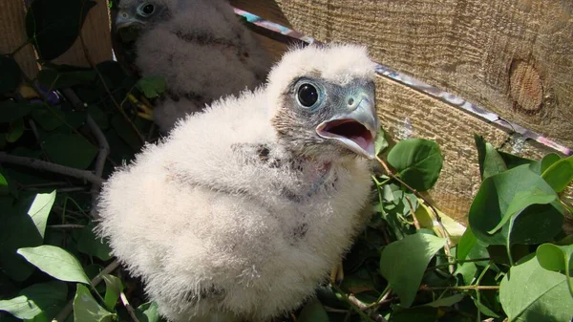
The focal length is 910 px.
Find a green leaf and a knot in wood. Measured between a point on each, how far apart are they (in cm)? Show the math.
Green leaf: at (500, 203), depth ~ 45.8 cm
Knot in wood: at (525, 87), depth ~ 48.6 cm
Offset in the image plane ~ 6.4 cm
Depth offset = 48.6 - 45.8 = 2.8 cm
Distance = sqrt(offset in the image plane**2 + depth offset**2) = sqrt(6.4**2 + 2.8**2) = 7.0 cm
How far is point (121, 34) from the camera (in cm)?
66.2
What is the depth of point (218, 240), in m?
0.45
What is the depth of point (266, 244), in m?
0.45
